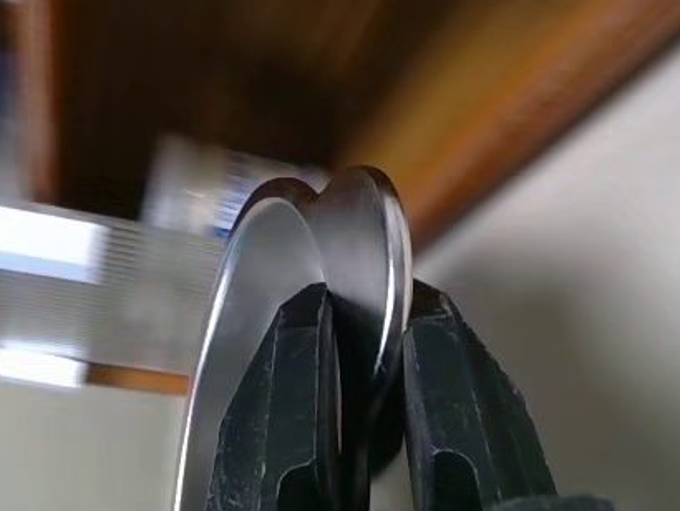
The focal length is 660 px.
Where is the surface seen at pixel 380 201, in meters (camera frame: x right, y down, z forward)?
(0.006, -0.008, 0.099)

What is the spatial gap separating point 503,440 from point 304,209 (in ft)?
0.22

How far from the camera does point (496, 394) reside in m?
0.08

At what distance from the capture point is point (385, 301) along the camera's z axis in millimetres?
89

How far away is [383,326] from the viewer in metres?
0.09

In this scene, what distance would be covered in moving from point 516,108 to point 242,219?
8.2 centimetres

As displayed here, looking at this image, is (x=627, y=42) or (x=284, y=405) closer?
(x=284, y=405)

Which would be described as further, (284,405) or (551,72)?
(551,72)

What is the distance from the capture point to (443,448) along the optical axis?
72 mm

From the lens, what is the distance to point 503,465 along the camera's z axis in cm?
7.1

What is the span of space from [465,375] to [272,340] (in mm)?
27

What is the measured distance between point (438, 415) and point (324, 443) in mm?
14

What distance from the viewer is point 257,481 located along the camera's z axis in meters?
0.07

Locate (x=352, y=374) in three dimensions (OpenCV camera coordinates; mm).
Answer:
(2, 16, 91)

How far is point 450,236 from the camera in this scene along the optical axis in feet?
0.72

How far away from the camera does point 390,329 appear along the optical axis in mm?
88

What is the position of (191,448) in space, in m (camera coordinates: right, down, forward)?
(-0.049, 0.064, 0.212)

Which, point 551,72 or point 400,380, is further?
point 551,72

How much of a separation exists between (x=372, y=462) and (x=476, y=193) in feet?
0.44

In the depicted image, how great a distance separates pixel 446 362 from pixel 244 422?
26 mm

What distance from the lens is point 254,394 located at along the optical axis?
0.08m
